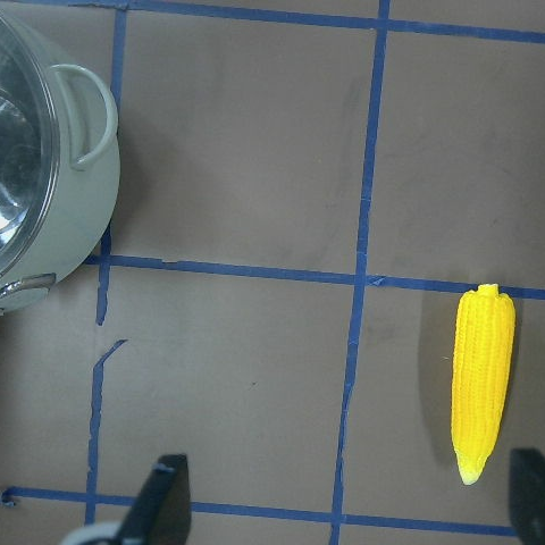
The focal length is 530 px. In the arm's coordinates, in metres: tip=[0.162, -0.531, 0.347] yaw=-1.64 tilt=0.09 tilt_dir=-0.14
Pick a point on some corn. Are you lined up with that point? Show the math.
Corn: pixel (487, 315)
Where the gripper would land: (320, 331)
Gap right in the image ≈ 0.143 m
Gap up in the image ≈ 0.017 m
Image right, in the arm's axes = (cos(yaw), sin(yaw)) = (cos(-1.64), sin(-1.64)) = (-0.069, -0.998)
Image up, in the arm's axes = (-sin(yaw), cos(yaw)) = (0.998, -0.069)
Move = gap right × image right + gap up × image up = 0.143 × (-0.069, -0.998) + 0.017 × (0.998, -0.069) = (0.007, -0.144) m
Target = tip + move = (0.162, -0.531) + (0.007, -0.144) = (0.169, -0.675) m
Distance to move = √(0.007² + (-0.144)²) = 0.144 m
Lined up (within 0.02 m)? 0.144 ≥ 0.02, so no
